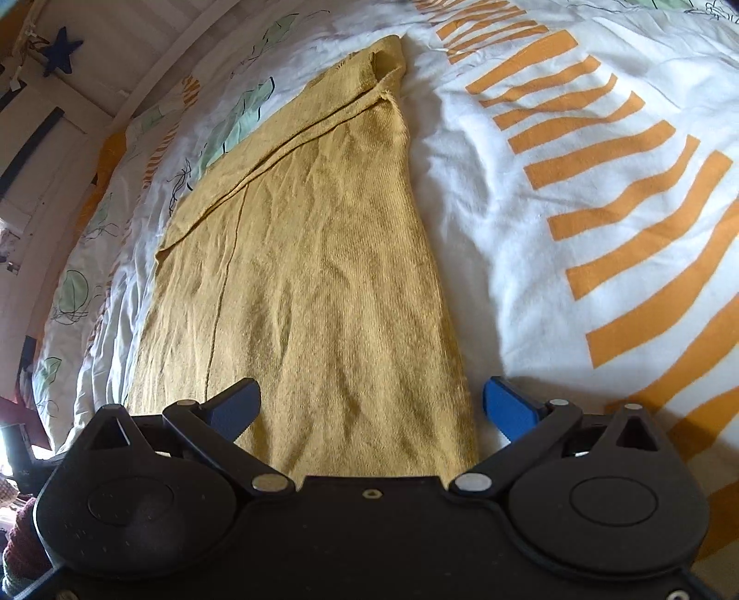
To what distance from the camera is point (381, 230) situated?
20.4 centimetres

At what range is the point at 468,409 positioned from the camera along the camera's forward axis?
139 mm

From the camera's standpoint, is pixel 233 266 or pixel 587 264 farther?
pixel 233 266

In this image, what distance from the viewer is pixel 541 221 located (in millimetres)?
152

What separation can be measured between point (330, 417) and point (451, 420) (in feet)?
0.221

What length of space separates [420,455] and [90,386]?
59.4cm

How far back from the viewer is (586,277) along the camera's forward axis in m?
0.131

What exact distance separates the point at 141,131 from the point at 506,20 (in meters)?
1.413

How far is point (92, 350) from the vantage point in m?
0.516

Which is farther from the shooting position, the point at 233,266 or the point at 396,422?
the point at 233,266

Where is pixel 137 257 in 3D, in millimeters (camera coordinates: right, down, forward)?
(-445, -81, 537)

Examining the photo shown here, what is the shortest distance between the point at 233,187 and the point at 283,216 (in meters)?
0.144

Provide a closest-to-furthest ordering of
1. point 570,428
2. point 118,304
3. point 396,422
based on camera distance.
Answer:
point 570,428 → point 396,422 → point 118,304

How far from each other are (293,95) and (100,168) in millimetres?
1219

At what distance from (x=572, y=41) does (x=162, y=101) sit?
57.45 inches

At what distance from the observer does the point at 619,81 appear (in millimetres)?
143

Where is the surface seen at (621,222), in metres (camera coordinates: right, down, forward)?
(0.116, -0.036, 0.127)

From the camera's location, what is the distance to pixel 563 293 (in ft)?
0.443

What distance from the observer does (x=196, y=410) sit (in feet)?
0.289

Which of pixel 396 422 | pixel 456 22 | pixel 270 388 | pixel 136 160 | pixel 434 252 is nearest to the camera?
pixel 396 422

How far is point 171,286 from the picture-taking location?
0.381 m

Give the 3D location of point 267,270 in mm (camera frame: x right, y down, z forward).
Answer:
(-81, -23, 256)

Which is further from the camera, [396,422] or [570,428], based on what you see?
[396,422]
